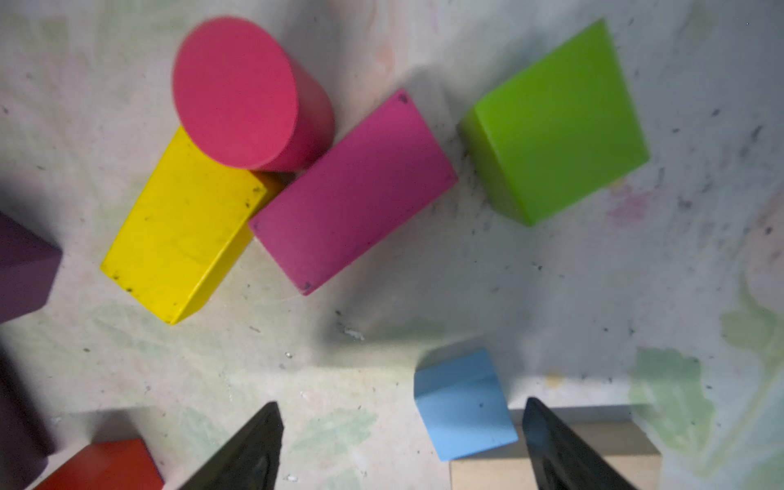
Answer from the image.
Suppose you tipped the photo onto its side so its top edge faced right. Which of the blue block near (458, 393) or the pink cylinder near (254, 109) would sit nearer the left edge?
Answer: The blue block
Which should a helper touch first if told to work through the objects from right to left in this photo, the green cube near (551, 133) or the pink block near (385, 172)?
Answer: The green cube
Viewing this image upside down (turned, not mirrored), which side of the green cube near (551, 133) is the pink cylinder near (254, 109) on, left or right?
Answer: Right
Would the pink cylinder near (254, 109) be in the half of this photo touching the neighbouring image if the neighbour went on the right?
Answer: No
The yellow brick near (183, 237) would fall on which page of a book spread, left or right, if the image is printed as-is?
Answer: Left
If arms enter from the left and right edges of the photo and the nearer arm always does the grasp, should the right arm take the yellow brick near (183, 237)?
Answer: No
